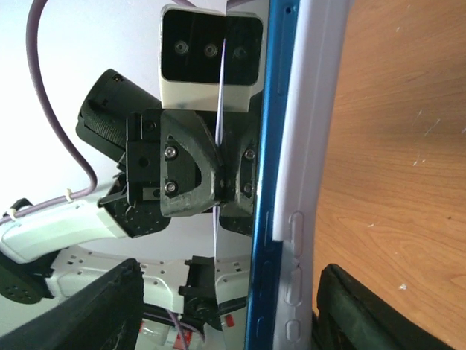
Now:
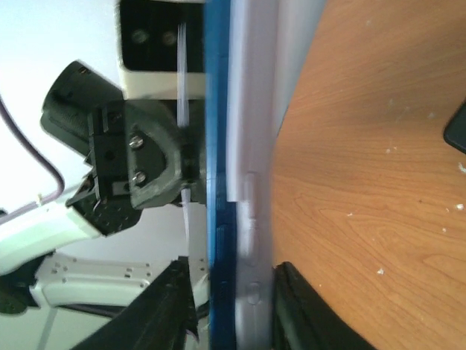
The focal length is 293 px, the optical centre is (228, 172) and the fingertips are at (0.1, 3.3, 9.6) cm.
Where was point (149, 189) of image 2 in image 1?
[180, 201]
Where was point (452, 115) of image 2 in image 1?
out of view
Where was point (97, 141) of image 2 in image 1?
[131, 147]
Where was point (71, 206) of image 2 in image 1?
[102, 206]
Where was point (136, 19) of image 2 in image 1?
[179, 31]
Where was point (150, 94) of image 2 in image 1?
[185, 103]
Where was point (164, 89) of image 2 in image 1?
[199, 99]
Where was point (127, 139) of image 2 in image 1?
[161, 148]
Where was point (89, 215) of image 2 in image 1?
[120, 217]
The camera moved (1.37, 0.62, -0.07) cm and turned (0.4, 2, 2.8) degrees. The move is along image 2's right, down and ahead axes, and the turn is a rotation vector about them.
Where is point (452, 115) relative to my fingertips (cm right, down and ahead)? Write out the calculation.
Match in image 1: out of view, so can't triangulate
Depth ≈ 23.9 cm
Right of the camera ≈ 18.7 cm
Down from the camera ≈ -4.7 cm
From the fingertips = (right, down, depth) − fingertips = (18.7, -4.7, 23.9) − (0.1, 3.3, 9.6) = (18.6, -8.0, 14.3) cm
Is that point where the fingertips would close? no
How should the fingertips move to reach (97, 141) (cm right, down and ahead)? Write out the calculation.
Match in image 1: (131, 147)
Lens distortion: small
Corrected for the turn = (131, 147) rotated by (-0.4, -2, -2.8) degrees = (118, 154)
Disparity in x = 118 − 97 = 21 px
Pixels from centre = 118 − 228 = -110 px
Depth = (focal length × move right − pixels from centre × move ahead) ÷ disparity = (293 × 1.37 − (-110) × (-0.07)) ÷ 21 = (401.41 − 7.7) ÷ 21 = 393.71 ÷ 21 = 18.7 cm
Right of the camera = (x − centre x) × depth ÷ focal length = (97 − 228) × 18.7 ÷ 293 = -8.4 cm
Down from the camera = (y − centre y) × depth ÷ focal length = (141 − 172) × 18.7 ÷ 293 = -2.0 cm
From the fingertips = (right, down, depth) − fingertips = (-8.4, -2.0, 18.7) − (0.1, 3.3, 9.6) = (-8.5, -5.3, 9.1) cm
Is that point where the fingertips would close? no
